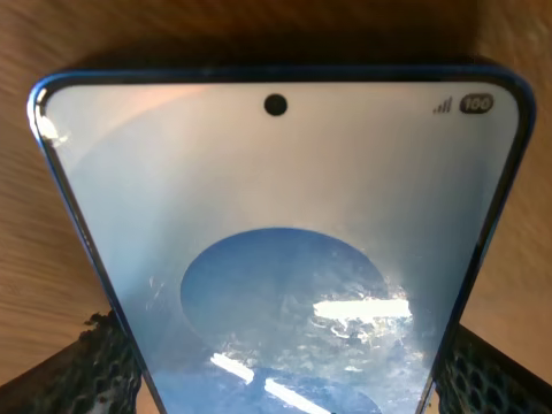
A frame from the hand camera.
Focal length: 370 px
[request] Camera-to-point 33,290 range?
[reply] Roughly 0.100 meters from the viewpoint.
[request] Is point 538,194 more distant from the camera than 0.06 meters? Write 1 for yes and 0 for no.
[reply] 1
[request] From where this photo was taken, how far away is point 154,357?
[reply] It's about 0.089 meters away.
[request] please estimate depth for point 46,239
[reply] 0.090 meters from the camera.
